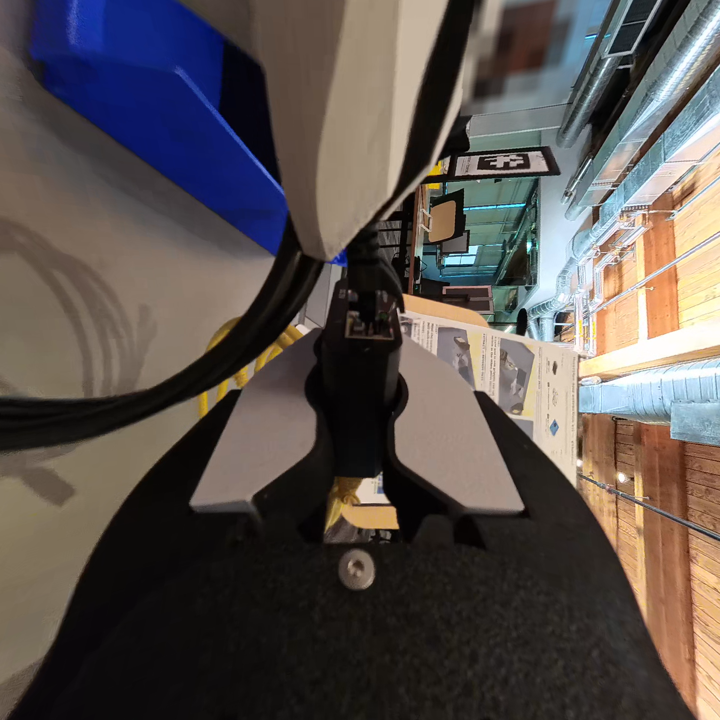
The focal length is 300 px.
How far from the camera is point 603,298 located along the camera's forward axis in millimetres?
4332

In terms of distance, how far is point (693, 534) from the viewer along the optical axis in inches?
119.19

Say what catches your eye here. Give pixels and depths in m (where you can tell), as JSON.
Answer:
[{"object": "small black switch", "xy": [360, 389], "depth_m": 0.082}, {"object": "cord", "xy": [195, 374]}]

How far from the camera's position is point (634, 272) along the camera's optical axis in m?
4.101

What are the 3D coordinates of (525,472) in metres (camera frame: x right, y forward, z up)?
(0.038, 0.069, -0.026)

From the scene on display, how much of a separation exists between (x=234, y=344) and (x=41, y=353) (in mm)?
194

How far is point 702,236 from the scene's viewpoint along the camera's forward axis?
3.100 metres

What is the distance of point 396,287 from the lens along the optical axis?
9.2 centimetres

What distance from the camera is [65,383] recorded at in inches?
7.63

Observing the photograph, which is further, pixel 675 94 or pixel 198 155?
pixel 675 94

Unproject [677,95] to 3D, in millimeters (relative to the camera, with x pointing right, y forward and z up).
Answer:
(3022, 2876, 2518)

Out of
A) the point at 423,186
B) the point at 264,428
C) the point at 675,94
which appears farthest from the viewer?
the point at 675,94

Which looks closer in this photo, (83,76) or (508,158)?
(83,76)

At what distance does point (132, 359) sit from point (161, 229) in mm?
111

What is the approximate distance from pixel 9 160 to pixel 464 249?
143.67 inches

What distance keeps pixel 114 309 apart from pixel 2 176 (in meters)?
0.085

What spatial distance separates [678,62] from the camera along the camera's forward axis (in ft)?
8.662

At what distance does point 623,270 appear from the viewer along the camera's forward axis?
4.320 m
